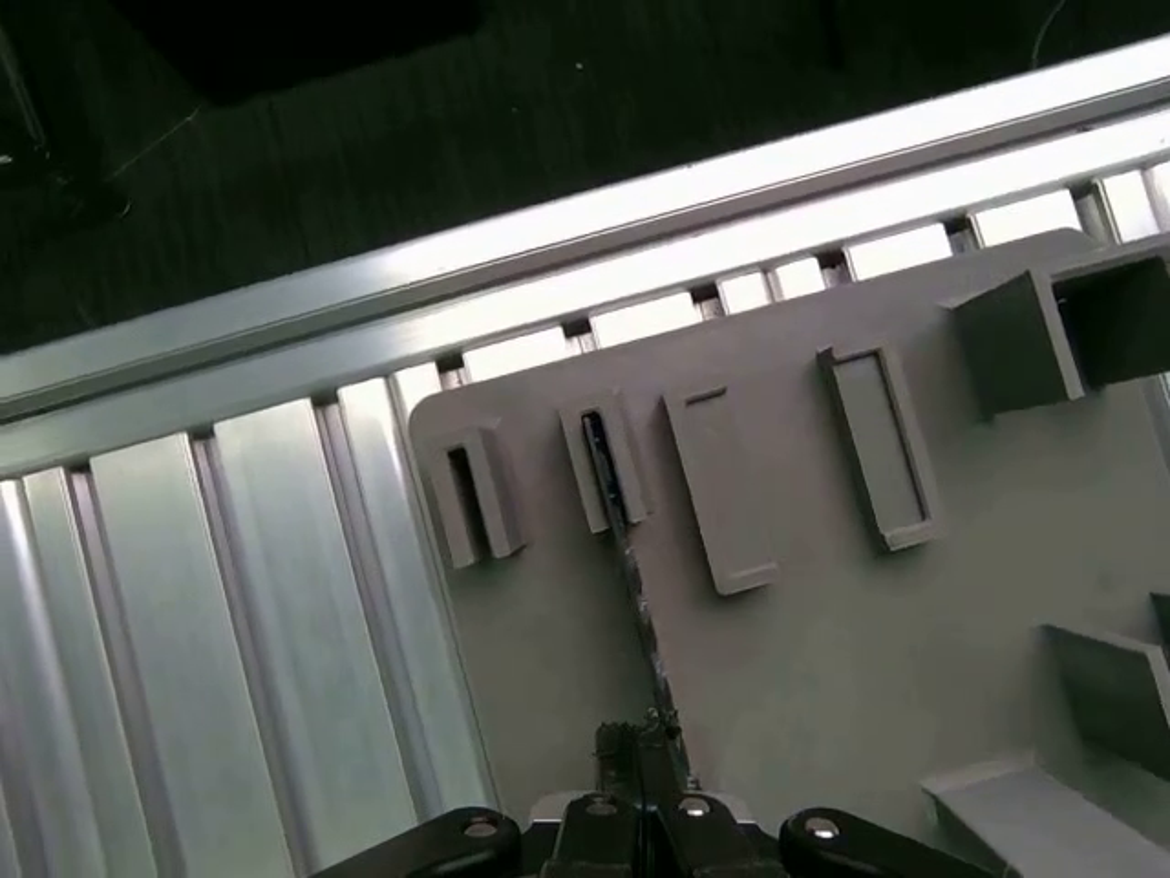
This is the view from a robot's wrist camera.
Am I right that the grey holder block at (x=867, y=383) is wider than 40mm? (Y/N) N
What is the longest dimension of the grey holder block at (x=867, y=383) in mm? 54mm
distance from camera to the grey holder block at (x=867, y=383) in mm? 198mm
